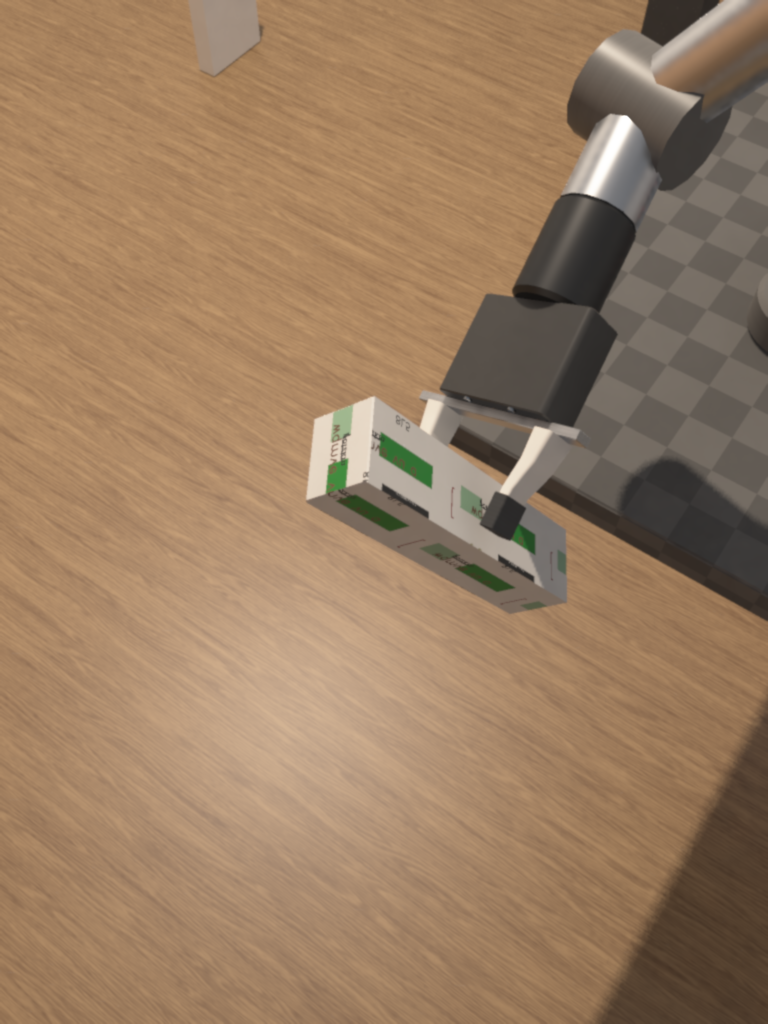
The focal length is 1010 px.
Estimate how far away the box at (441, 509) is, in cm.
55.0
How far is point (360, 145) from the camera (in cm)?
213.5
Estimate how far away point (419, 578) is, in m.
1.585
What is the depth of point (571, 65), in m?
2.285
